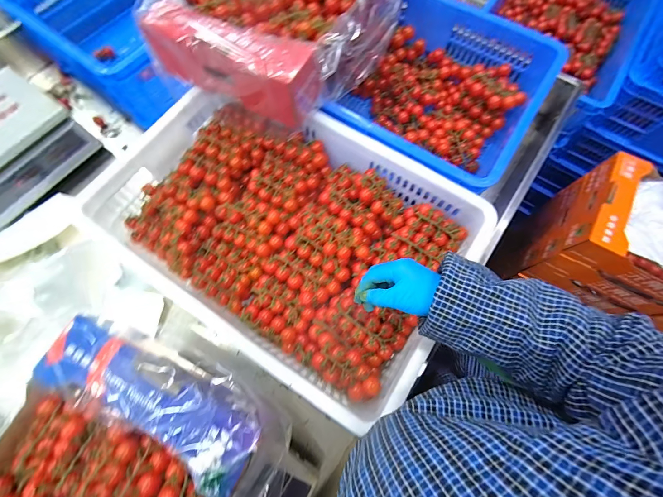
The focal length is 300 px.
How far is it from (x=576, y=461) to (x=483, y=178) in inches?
17.77

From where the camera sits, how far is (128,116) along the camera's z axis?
30.43 inches

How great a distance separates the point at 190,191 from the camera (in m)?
0.57

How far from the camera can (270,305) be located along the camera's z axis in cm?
51.5

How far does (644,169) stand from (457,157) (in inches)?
21.24

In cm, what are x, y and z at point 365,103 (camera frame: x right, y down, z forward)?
(8.7, -37.6, 76.6)

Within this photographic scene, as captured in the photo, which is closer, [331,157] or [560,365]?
[560,365]

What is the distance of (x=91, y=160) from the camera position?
0.74 m

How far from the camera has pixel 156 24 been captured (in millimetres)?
467

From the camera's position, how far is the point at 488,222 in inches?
19.15

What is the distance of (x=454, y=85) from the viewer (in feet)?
2.46

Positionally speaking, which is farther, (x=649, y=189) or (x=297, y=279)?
(x=649, y=189)

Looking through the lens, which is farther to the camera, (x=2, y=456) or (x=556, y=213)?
(x=556, y=213)

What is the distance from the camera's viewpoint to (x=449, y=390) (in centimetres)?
34.7

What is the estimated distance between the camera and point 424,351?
0.42 metres

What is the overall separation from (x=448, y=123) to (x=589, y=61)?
593 millimetres

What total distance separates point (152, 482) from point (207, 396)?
0.14 meters

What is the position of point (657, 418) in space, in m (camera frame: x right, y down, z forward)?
(0.186, 0.097, 0.169)

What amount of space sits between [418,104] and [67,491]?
897mm

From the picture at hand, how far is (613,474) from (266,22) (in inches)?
26.87

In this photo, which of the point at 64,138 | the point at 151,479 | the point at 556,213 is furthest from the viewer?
the point at 556,213

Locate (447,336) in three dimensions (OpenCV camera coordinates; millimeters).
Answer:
(128, 97, 326)

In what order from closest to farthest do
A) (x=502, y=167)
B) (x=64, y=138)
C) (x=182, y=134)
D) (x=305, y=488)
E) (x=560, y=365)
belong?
(x=560, y=365)
(x=305, y=488)
(x=502, y=167)
(x=182, y=134)
(x=64, y=138)
